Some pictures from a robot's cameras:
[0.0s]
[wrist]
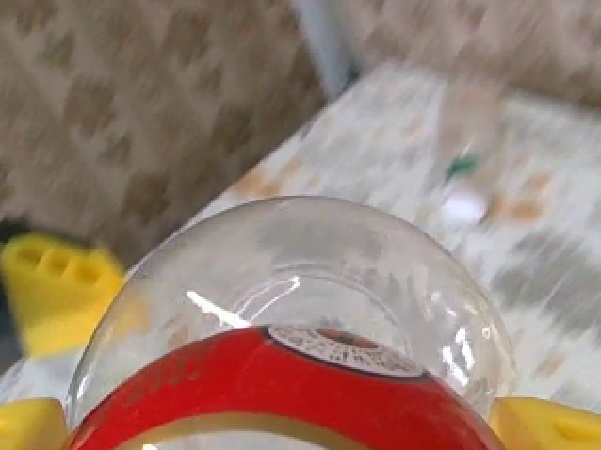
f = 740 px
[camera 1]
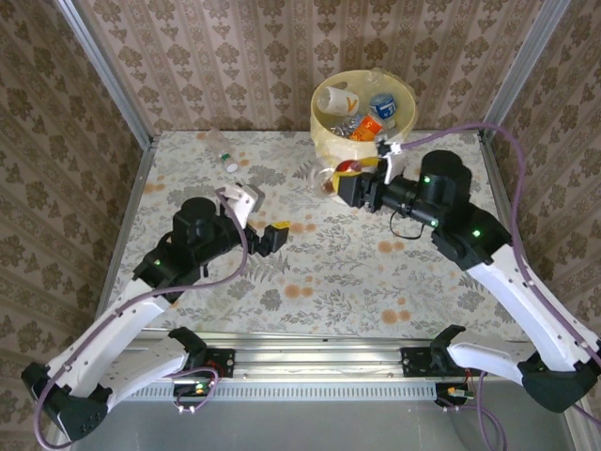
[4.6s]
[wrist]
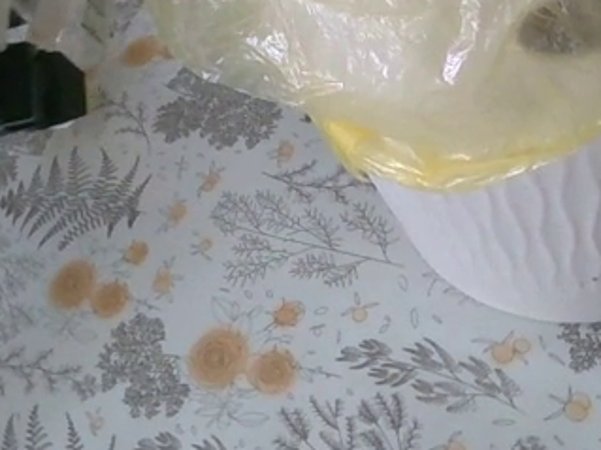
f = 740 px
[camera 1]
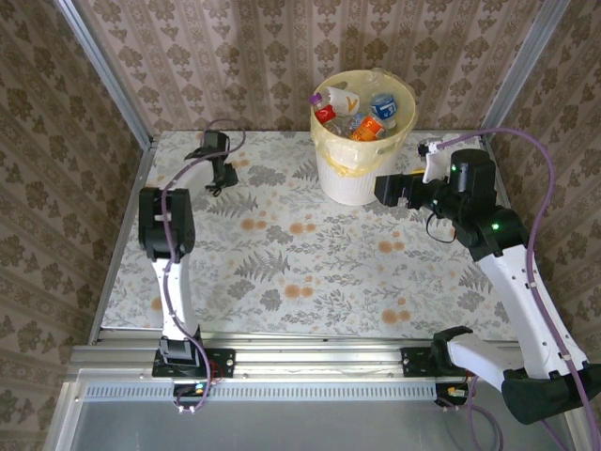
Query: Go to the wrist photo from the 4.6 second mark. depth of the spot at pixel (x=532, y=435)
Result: 40.3 centimeters
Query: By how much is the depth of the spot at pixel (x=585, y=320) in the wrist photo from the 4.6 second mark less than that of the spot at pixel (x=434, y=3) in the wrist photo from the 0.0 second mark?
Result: 39.5 centimeters
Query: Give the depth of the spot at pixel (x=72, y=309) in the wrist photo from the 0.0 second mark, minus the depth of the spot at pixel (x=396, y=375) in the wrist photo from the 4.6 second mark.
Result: -14.6 centimeters
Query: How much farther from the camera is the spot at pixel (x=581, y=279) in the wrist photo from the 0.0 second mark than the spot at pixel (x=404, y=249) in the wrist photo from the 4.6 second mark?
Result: 12.5 centimeters
